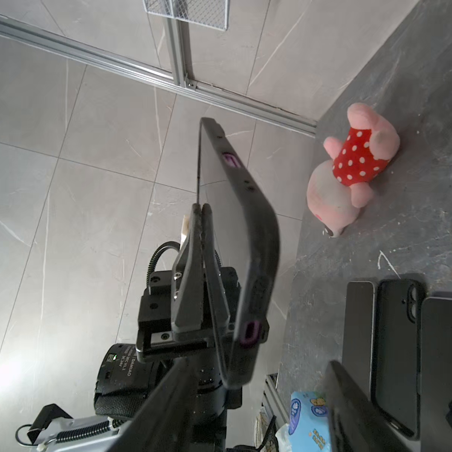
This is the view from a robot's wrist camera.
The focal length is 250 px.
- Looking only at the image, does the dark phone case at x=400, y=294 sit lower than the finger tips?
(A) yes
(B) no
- B
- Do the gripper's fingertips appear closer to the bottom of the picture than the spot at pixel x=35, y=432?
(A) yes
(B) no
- B
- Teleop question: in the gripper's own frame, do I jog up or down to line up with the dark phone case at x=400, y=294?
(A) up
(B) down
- B
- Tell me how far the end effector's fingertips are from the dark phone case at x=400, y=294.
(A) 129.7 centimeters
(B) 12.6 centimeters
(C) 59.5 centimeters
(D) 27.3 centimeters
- D
